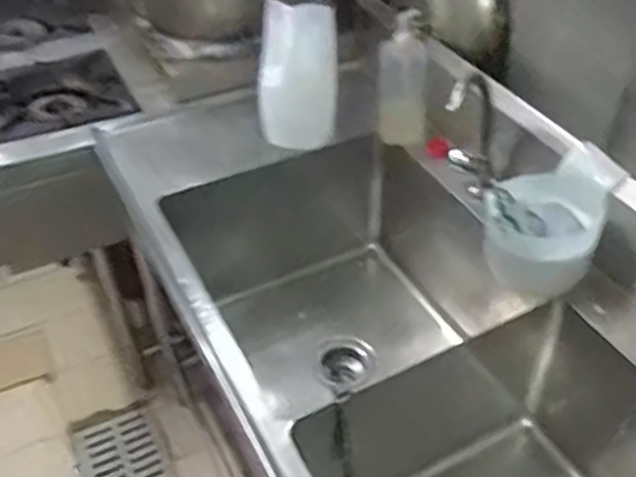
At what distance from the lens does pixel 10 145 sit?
1.474m

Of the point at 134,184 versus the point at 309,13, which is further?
the point at 134,184

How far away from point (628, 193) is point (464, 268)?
2.072ft

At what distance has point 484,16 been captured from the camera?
1.321 meters

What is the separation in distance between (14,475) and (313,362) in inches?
41.08

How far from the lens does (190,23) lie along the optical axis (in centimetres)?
161.8

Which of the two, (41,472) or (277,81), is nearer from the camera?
(277,81)

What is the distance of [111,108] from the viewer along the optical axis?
1.580 metres

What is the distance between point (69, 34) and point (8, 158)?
511 mm

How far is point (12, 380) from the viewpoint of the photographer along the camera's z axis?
7.367 feet

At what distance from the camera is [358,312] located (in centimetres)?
166.6

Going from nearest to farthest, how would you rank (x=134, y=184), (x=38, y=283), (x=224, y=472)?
(x=134, y=184) < (x=224, y=472) < (x=38, y=283)

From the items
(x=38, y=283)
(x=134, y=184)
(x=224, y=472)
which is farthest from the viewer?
(x=38, y=283)

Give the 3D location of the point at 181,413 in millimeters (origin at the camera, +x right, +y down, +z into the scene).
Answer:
(-391, 502, 2053)

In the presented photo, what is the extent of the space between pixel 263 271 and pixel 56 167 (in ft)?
1.548

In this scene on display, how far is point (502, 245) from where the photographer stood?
3.321 feet

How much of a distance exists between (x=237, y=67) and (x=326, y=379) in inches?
26.61

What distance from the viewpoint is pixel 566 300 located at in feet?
3.516

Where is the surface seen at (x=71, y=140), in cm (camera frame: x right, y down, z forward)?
(-49.7, -19.8, 146.3)

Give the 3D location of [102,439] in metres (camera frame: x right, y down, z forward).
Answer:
(-0.603, 0.565, 2.023)

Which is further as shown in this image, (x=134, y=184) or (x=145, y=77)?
(x=145, y=77)

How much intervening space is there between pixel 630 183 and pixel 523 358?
0.324 metres

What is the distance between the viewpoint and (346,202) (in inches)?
61.11
